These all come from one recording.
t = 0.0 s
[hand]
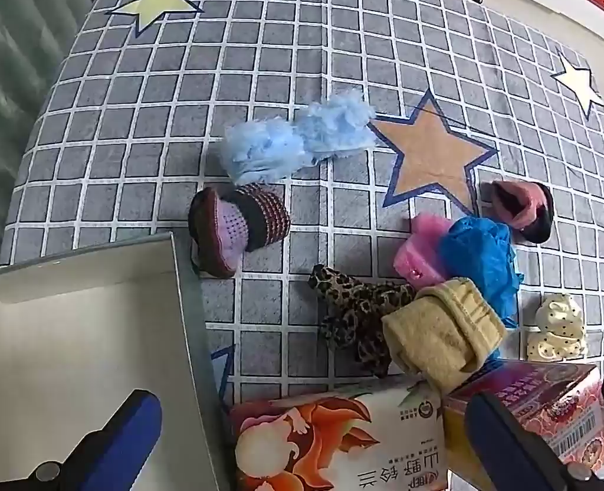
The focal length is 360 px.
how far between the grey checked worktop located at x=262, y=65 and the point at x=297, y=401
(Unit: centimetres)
About 33 centimeters, straight-line.
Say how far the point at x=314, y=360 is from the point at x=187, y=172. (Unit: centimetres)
Around 20 centimeters, point to point.
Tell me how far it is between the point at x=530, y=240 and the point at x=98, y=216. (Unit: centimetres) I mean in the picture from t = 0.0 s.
They're about 42 centimeters apart.
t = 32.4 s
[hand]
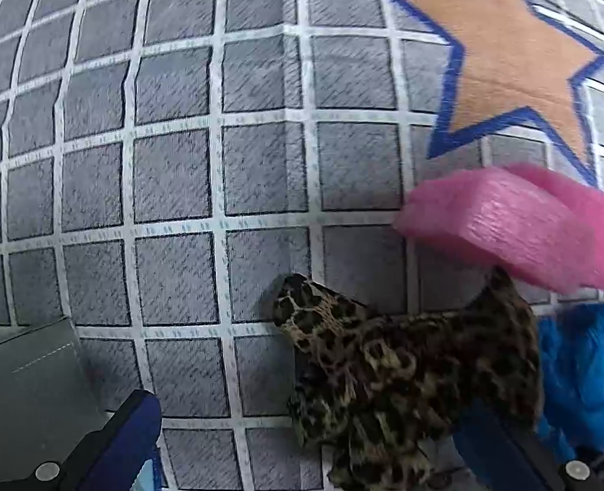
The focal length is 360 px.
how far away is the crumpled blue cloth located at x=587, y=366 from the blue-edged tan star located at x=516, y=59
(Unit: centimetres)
Approximately 15 centimeters.
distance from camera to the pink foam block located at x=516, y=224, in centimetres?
8 centimeters, roughly.
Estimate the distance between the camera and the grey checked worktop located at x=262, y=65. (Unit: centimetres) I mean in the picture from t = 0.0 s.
Approximately 35 centimeters.
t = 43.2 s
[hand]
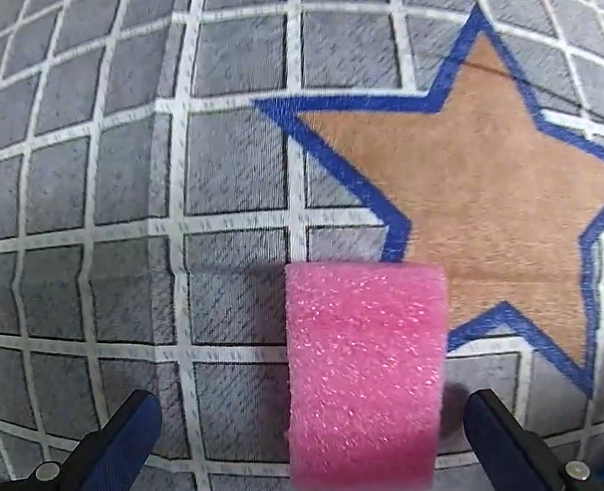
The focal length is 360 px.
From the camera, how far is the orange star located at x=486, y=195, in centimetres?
12 centimeters, roughly.
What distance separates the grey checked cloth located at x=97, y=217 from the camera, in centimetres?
I'd say 13 centimeters.
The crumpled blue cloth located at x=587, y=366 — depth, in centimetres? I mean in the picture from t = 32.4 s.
Maybe 12 centimeters.
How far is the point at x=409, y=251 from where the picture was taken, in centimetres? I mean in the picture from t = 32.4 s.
Maybe 14 centimeters.
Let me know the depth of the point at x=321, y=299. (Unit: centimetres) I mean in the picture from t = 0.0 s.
30 centimeters or so.
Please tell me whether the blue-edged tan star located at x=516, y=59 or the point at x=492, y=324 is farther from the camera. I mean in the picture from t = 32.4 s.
the blue-edged tan star located at x=516, y=59
